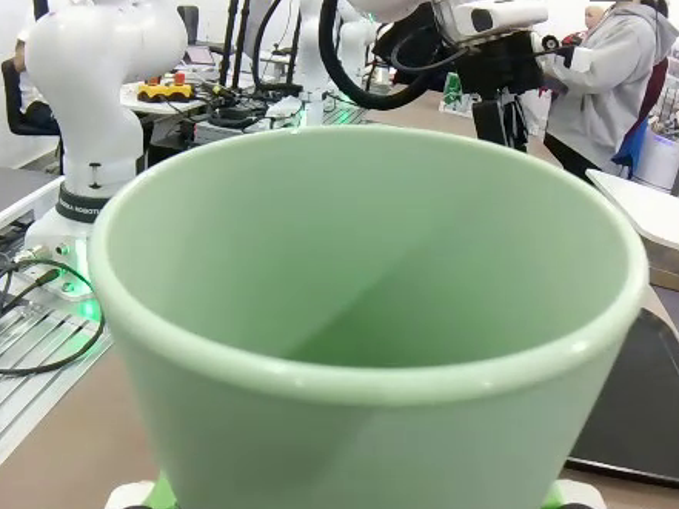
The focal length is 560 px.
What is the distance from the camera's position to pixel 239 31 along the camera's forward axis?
2122 millimetres

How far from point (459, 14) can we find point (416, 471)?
547 mm

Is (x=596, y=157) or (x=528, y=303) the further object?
(x=596, y=157)

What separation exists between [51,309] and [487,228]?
2.406 ft

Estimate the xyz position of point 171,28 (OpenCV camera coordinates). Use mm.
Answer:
(-228, -310, 697)

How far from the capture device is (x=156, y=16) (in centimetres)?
67.1

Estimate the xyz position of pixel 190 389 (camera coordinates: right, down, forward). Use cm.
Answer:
(-1.6, 1.5, 5.8)

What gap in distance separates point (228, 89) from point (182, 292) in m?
2.03

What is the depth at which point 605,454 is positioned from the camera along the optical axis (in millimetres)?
413

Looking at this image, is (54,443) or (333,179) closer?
(333,179)

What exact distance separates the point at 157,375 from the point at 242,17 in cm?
225.4

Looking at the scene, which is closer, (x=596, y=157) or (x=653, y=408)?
(x=653, y=408)

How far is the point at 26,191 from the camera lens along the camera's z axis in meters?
0.91

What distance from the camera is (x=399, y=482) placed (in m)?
0.06

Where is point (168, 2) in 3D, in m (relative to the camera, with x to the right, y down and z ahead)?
(-0.236, -0.350, 0.694)

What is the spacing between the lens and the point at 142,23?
65.1 cm

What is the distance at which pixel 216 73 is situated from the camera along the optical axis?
7.489ft

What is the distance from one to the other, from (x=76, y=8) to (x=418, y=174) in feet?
2.06

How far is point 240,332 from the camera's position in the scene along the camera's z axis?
0.12m

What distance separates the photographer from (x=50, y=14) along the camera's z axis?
0.56 meters

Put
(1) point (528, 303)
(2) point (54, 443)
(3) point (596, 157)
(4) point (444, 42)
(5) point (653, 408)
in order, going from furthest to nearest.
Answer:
(3) point (596, 157) > (4) point (444, 42) > (5) point (653, 408) > (2) point (54, 443) > (1) point (528, 303)

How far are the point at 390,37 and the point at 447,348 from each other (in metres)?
0.53

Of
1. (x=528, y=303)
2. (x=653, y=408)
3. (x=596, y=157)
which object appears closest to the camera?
(x=528, y=303)
